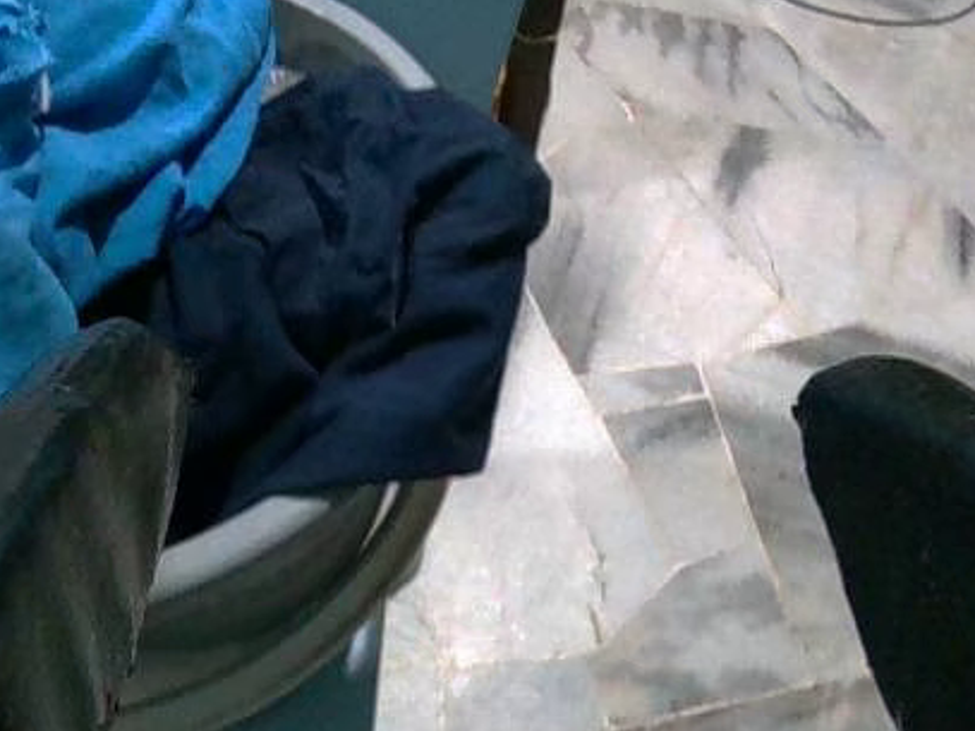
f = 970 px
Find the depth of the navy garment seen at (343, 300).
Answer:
335 mm.
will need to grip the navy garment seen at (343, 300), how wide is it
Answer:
125 mm.
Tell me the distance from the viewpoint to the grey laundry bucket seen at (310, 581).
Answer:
396 mm.
